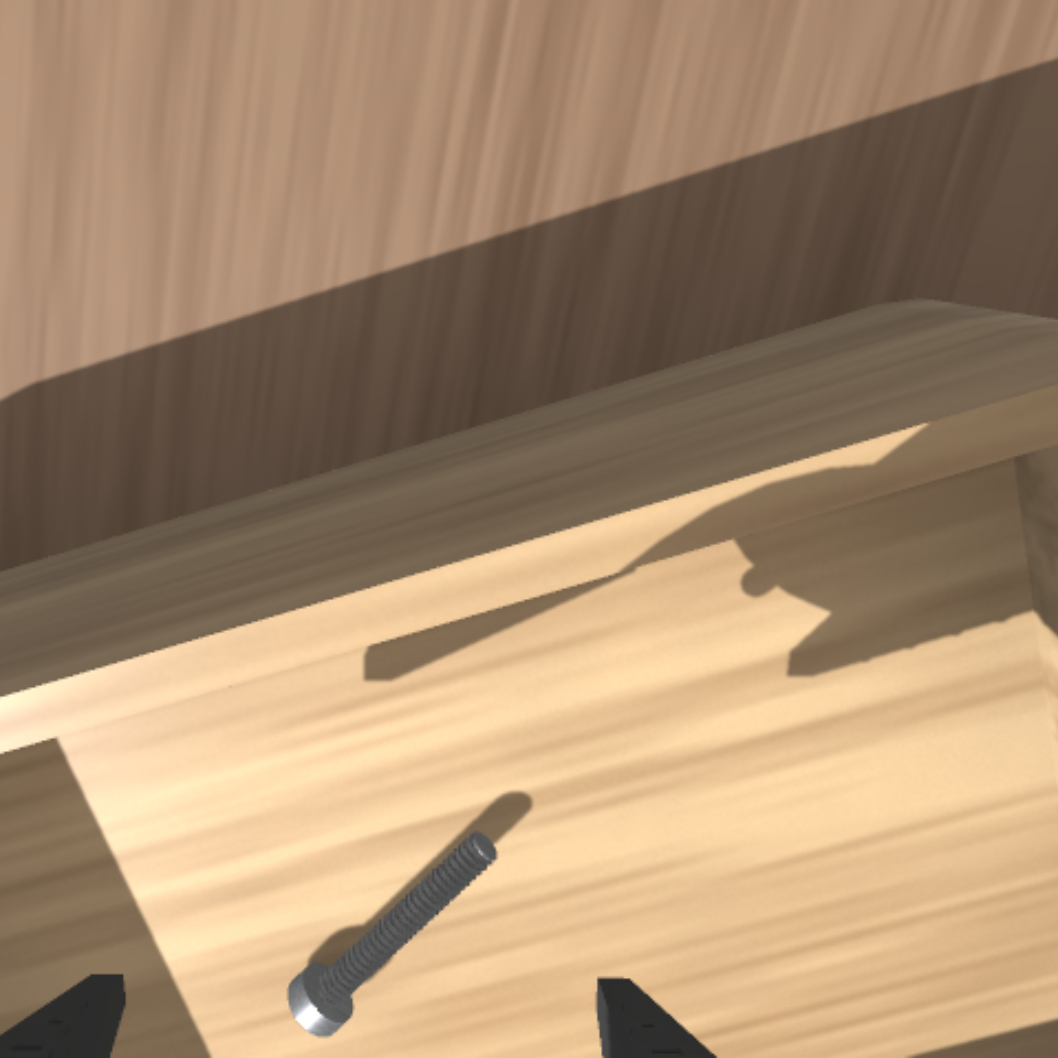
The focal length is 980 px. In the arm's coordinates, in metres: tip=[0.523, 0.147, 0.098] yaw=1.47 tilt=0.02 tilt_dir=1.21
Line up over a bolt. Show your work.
Bolt: pixel (419, 904)
Going straight down, the gripper lands at: (376, 815)
Gap right in the picture ≈ 0.007 m
Gap up in the picture ≈ -0.012 m
Picture right, in the arm's axes = (cos(yaw), sin(yaw)) = (cos(1.47), sin(1.47)) = (0.101, 0.995)
Picture up, in the arm's axes = (-sin(yaw), cos(yaw)) = (-0.995, 0.101)
Move = gap right × picture right + gap up × picture up = 0.007 × (0.101, 0.995) + (-0.012) × (-0.995, 0.101) = (0.013, 0.006) m
Goal = tip + move = (0.523, 0.147) + (0.013, 0.006) = (0.536, 0.153) m
Distance to move = √(0.013² + 0.006²) = 0.014 m
Already lined up (within 0.02 m)? 0.014 < 0.02, so yes
